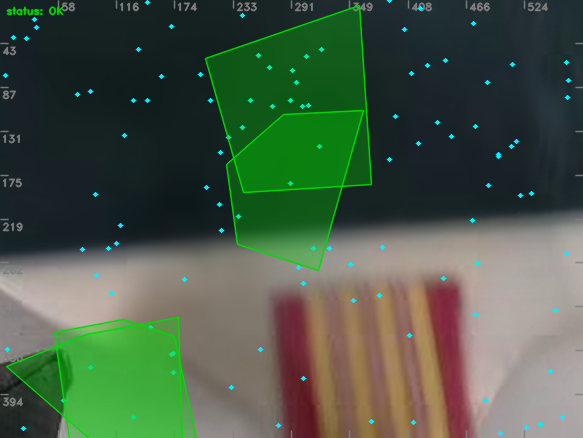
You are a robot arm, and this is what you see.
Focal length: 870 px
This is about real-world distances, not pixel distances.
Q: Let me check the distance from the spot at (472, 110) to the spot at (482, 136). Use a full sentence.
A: The Euclidean distance from the spot at (472, 110) to the spot at (482, 136) measures 0.5 centimetres.
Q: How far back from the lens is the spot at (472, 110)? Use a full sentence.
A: The estimated depth of the spot at (472, 110) from the camera is 14.8 centimetres.
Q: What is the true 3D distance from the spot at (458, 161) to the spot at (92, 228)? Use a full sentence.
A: The distance separating the spot at (458, 161) and the spot at (92, 228) is roughly 6.2 centimetres.
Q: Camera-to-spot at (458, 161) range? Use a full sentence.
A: From where the picture was taken, the spot at (458, 161) is about 14.8 centimetres away.
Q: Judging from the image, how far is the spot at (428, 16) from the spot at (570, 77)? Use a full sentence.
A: The segment joining the spot at (428, 16) and the spot at (570, 77) has a length of 2.7 centimetres.
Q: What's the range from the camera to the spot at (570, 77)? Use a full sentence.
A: The camera sees the spot at (570, 77) at a depth of 15.1 centimetres.
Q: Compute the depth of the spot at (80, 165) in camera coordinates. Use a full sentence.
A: From the lens, the spot at (80, 165) is about 14.0 centimetres away.
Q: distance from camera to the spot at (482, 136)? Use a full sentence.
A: The depth of the spot at (482, 136) is 14.8 centimetres.
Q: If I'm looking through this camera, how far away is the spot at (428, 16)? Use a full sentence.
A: Looking through the camera, the spot at (428, 16) is about 14.7 centimetres away.
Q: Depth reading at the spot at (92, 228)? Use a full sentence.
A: The depth at the spot at (92, 228) is 14.0 centimetres.
